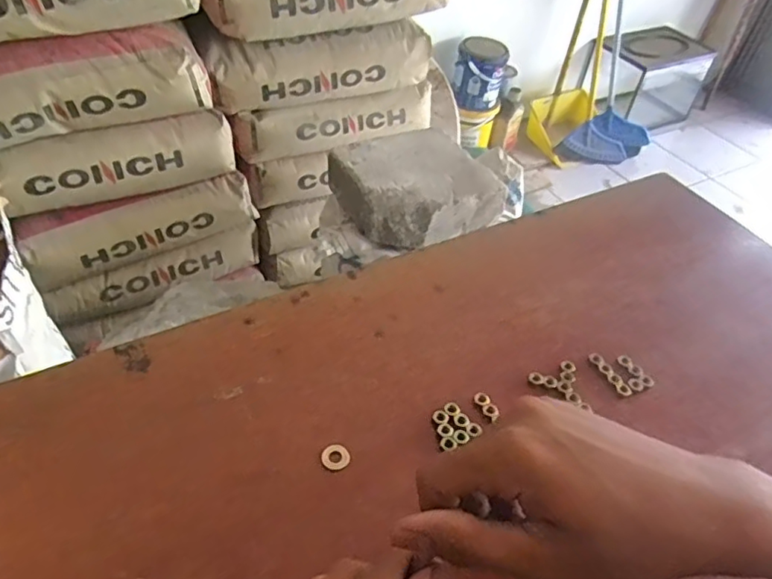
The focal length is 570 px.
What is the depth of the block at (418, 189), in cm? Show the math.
Edges: (329, 186), (506, 186)
Actual span ≈ 26.7 cm
Span in pixels = 506 − 329 = 177 px
Distance = focal length × actual span ÷ span in pixels = 570 × 26.7 ÷ 177 = 86.0 cm
